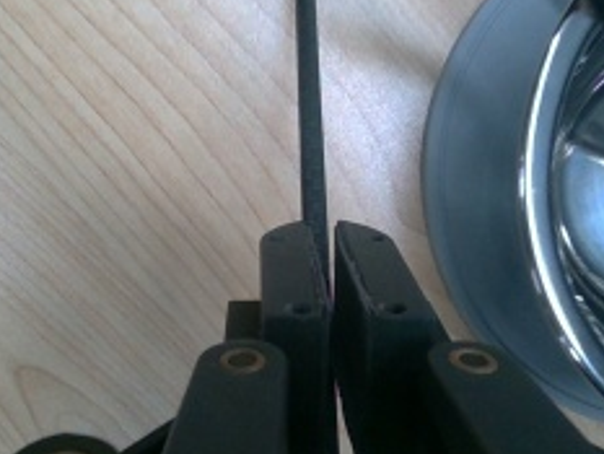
straight-line distance the thin black strip near (x=309, y=84) to the shiny metal bowl near (x=543, y=188) (centimeters) = 7.5
the spot at (x=92, y=201) z-depth (centimeters) = 16.9
nearer item, the thin black strip near (x=309, y=84) vs the shiny metal bowl near (x=543, y=188) = shiny metal bowl
estimated depth of the spot at (x=110, y=47) (centimeters) = 16.7
the spot at (x=136, y=29) camera distance (centimeters) = 16.7
the spot at (x=130, y=328) z-depth (centimeters) = 17.1
the spot at (x=408, y=255) depth value (centimeters) = 17.5
